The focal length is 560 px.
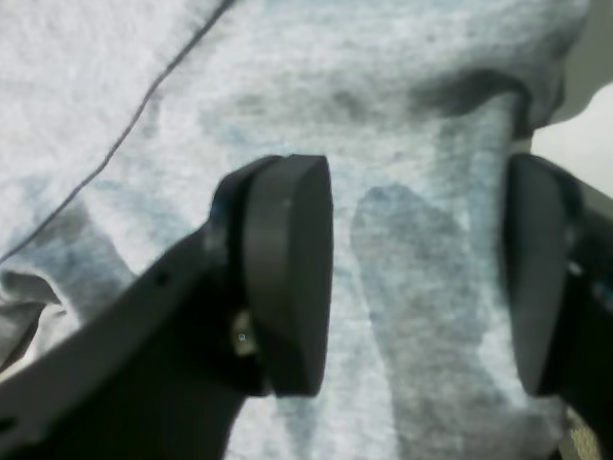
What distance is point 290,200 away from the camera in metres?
0.087

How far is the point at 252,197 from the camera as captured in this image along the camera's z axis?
0.290 ft

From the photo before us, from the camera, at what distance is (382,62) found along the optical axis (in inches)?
4.63

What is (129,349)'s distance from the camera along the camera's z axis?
0.071 meters

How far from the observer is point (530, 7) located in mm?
101
